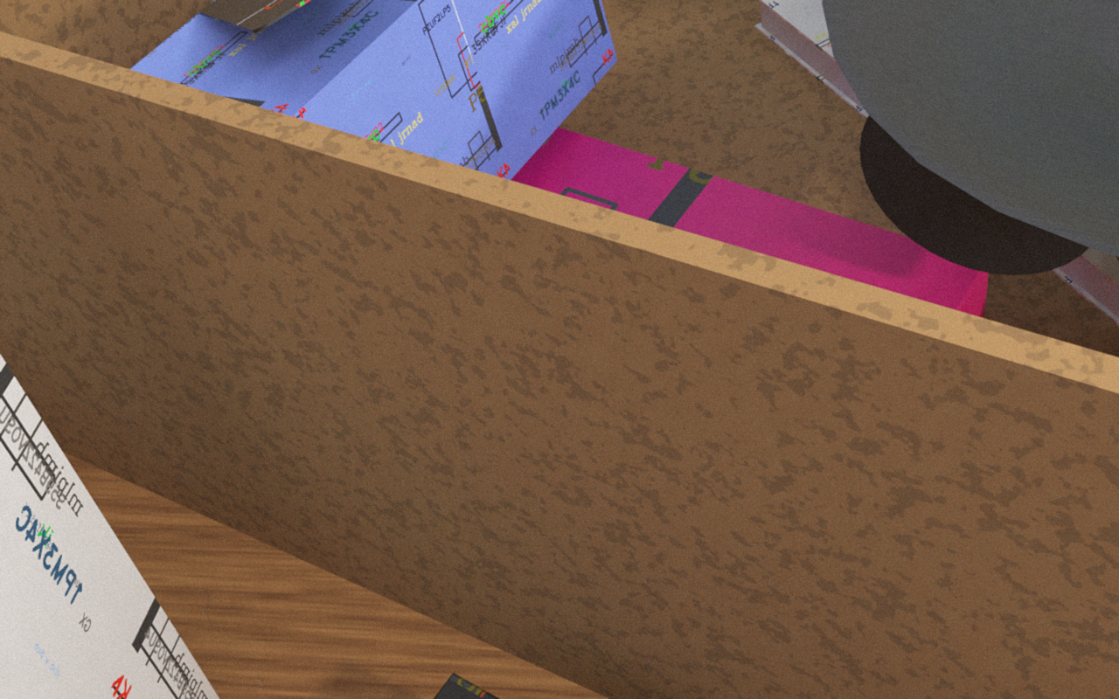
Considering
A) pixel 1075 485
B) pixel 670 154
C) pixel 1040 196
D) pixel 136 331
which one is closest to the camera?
pixel 1075 485

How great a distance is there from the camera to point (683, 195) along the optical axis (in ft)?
1.430

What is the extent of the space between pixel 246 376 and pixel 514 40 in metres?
0.132

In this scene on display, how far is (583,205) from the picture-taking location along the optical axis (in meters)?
0.248

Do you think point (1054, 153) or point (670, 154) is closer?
point (1054, 153)

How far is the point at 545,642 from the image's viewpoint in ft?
1.222

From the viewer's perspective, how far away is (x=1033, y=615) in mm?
256

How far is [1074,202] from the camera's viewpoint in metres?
0.271

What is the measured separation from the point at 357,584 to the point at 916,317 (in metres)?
0.228

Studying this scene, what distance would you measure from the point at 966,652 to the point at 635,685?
10.7cm

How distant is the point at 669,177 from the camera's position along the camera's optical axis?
442 mm

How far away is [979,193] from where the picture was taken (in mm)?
276

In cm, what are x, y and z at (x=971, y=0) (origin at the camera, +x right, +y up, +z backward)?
(9.3, 7.9, -33.9)

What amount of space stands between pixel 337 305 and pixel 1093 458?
0.151m

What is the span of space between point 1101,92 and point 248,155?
0.570ft

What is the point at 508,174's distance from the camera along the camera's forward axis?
1.416 ft

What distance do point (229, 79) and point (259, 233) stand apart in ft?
0.313

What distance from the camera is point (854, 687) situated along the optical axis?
0.307 meters

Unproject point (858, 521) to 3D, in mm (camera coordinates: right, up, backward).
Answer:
(52, -30, -263)

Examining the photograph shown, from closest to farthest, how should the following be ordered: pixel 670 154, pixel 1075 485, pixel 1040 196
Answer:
pixel 1075 485, pixel 1040 196, pixel 670 154

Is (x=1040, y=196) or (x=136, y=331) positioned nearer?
(x=1040, y=196)

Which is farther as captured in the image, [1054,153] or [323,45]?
[323,45]

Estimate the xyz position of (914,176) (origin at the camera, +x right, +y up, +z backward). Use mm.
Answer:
(86, 42, -364)
